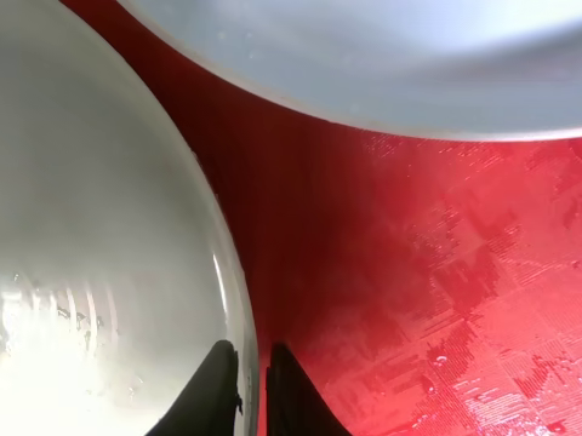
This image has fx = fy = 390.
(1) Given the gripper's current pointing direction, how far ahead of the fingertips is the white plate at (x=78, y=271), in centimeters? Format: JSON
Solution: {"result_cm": 2.4}
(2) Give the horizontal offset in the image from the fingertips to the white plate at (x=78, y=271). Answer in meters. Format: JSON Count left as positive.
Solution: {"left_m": 0.049}
